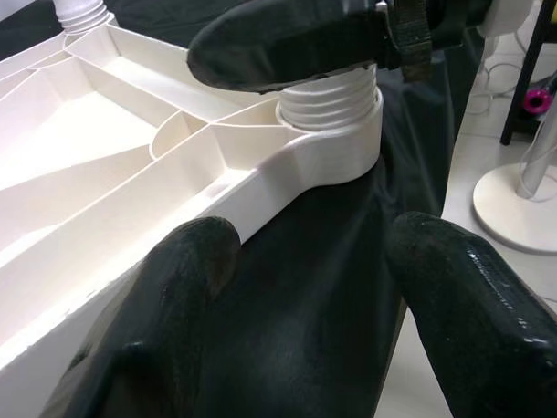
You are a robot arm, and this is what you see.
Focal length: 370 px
Input: Range to the spot at pixel 329,275? Report lengths in inches.
Output: 6.4 inches
Input: What's the extra depth of the spot at pixel 320,53 beyond the spot at pixel 183,341? Report lengths in inches.
Output: 1.7 inches
Input: The spot at pixel 183,341 is how far from the spot at pixel 443,109? Report lengths in inches.
Output: 9.8 inches
Input: Where along the depth axis is the spot at pixel 443,109, counting from the camera? Report lengths in inches.
Output: 10.0 inches
